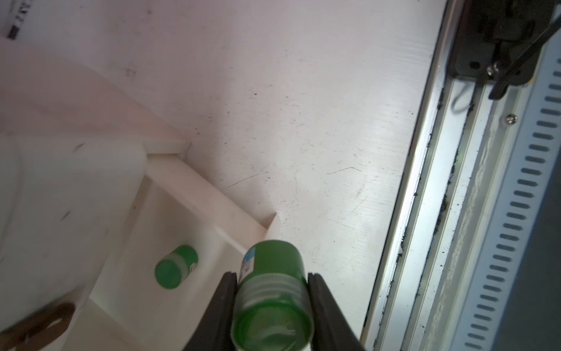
Give me the depth of pixel (116, 69). (in millimeters) Answer in JSON.
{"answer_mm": 246}
Now determine: pixel (238, 68) or pixel (151, 314), which is farther from the camera? Answer in JSON.
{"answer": "pixel (151, 314)"}
How much depth separates pixel (249, 300) from pixel (481, 180)? (in millimeters) Answer in JSON.
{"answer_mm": 139}
what is distance of pixel (513, 9) to the camera
(in millimeters) Answer in JSON.
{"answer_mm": 181}
From the camera, how far is pixel (336, 85)? (in millimeters) Answer in JSON.
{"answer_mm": 217}
If I drew a straight line from pixel (336, 85) to pixel (249, 300), how long would it be? (in millimeters) Answer in JSON.
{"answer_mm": 211}
